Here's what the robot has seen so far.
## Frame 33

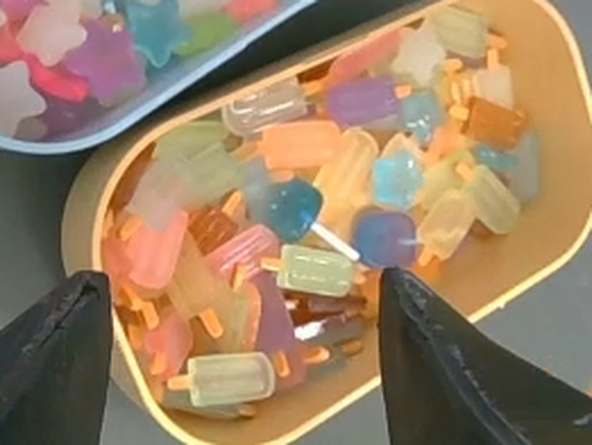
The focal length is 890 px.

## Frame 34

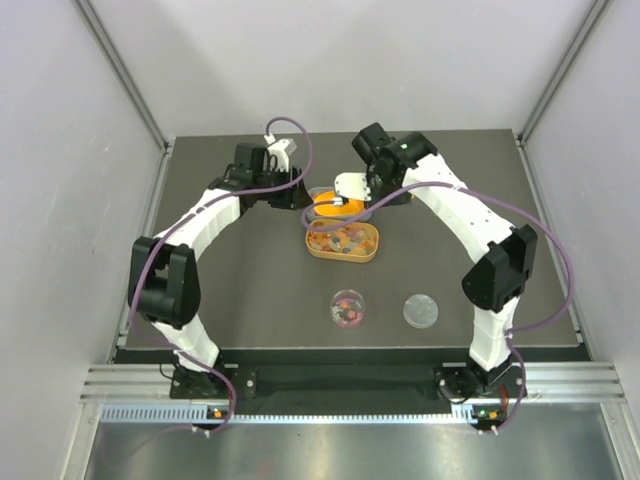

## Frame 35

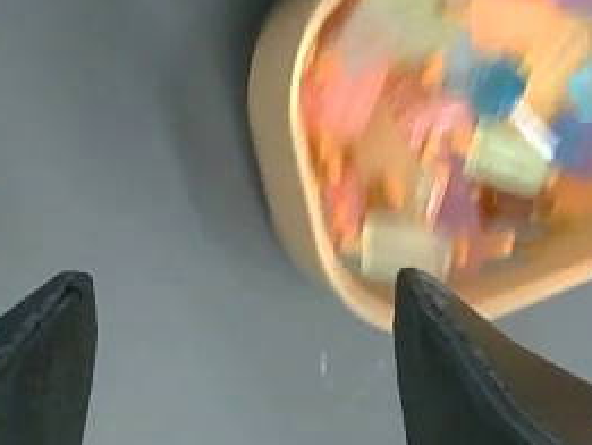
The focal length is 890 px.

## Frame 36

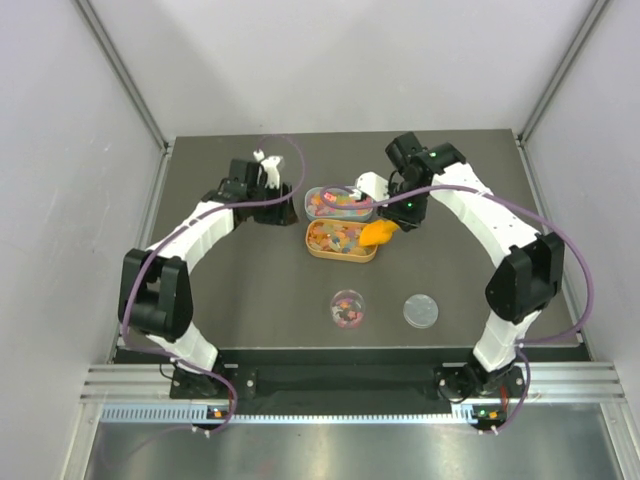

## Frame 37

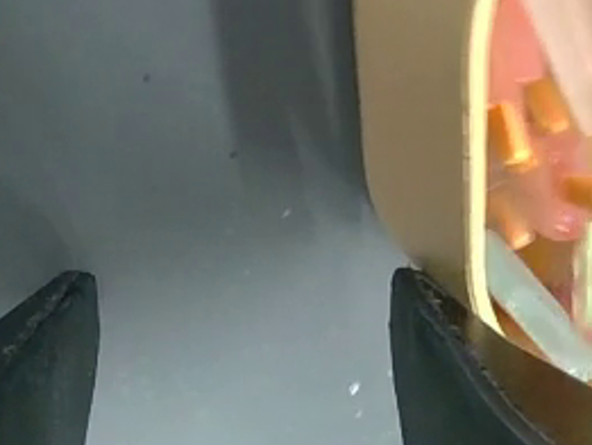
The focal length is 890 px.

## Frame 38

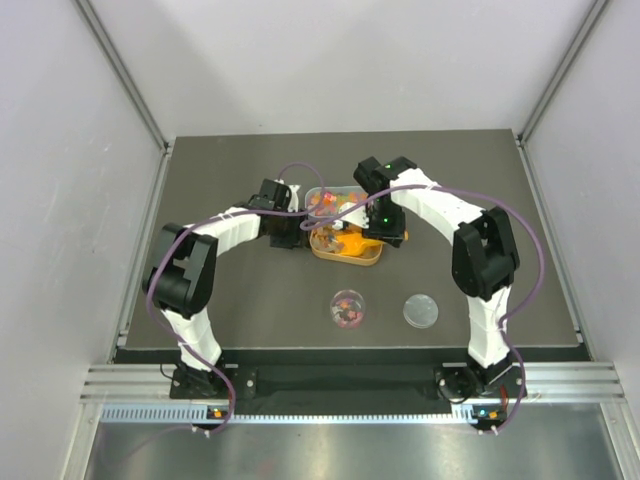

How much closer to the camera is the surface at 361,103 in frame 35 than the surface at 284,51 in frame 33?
2.6in
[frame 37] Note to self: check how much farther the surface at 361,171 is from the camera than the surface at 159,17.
about 1.1in
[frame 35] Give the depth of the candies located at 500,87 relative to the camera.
about 10.5in
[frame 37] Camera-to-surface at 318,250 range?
about 6.5in
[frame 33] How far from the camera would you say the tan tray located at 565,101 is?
about 12.8in
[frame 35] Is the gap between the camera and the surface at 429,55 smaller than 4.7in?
no
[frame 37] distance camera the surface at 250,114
about 5.8in
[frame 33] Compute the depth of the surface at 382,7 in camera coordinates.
about 12.7in
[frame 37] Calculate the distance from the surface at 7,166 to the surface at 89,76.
about 0.8in
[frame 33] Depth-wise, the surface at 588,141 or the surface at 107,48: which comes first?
the surface at 107,48
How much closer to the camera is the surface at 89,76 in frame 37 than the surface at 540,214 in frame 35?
5.8in
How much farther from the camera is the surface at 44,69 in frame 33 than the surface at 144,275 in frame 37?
3.2in
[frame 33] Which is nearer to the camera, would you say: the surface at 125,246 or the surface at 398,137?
the surface at 125,246
